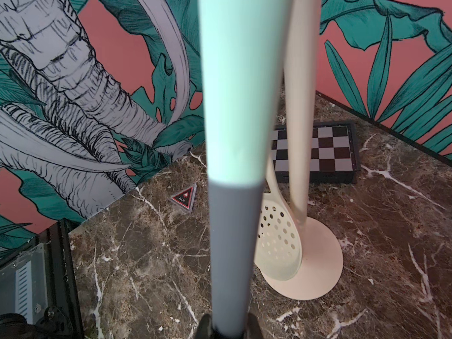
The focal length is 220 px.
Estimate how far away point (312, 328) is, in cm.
32.4
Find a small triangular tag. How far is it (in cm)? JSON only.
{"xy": [183, 197], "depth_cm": 50.1}
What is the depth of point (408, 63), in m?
0.403
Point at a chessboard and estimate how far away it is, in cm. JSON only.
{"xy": [335, 163], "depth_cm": 41.7}
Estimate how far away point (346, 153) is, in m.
0.422
